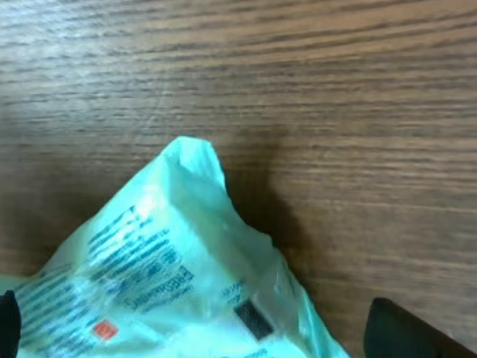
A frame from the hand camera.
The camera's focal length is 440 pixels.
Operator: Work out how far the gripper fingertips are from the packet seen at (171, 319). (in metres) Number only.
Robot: 0.016
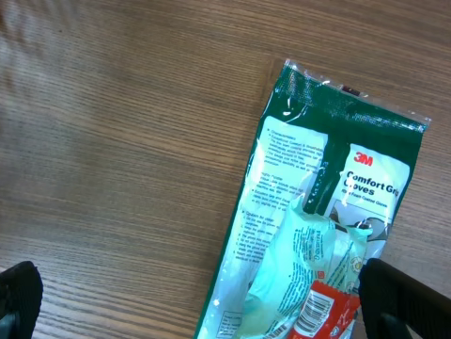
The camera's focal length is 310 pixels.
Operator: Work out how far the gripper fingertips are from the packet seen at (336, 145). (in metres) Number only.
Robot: 0.191
